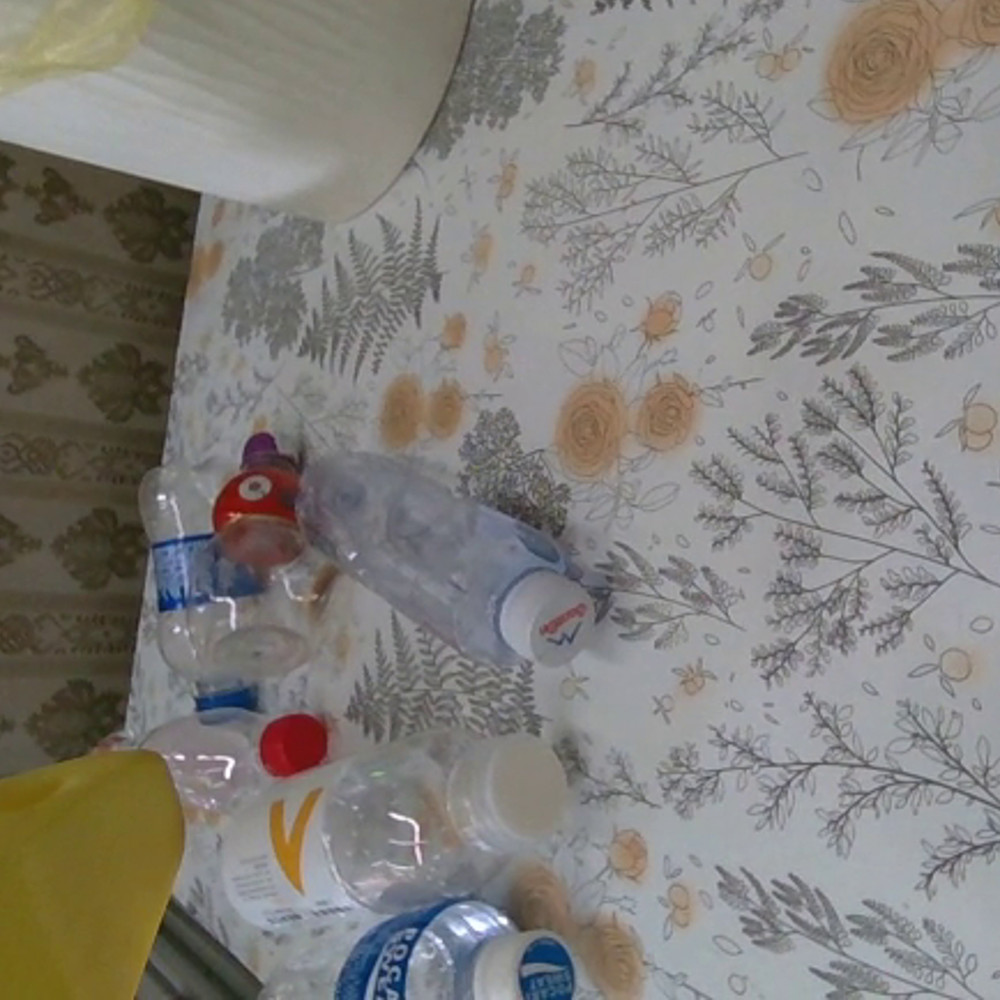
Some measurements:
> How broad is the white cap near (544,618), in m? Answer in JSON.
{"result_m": 0.03}
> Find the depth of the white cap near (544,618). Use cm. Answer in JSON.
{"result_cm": 32}
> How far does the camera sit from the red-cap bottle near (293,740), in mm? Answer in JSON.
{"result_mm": 466}
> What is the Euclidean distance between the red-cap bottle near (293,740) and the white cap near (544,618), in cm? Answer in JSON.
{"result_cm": 22}
